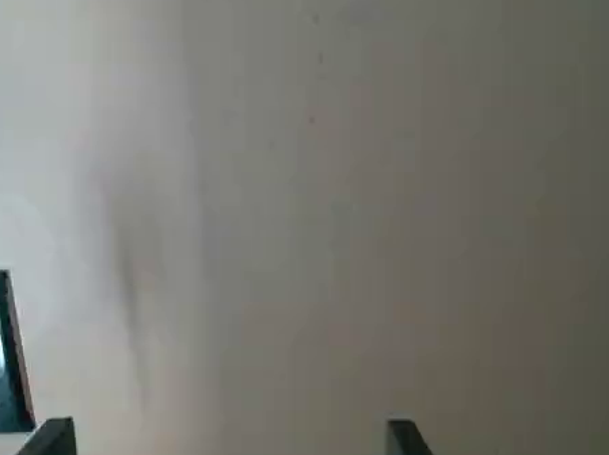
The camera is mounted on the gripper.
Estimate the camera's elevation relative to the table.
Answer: 55.7 centimetres
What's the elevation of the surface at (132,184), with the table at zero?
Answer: 0.0 centimetres
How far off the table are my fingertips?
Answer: 42.2 centimetres
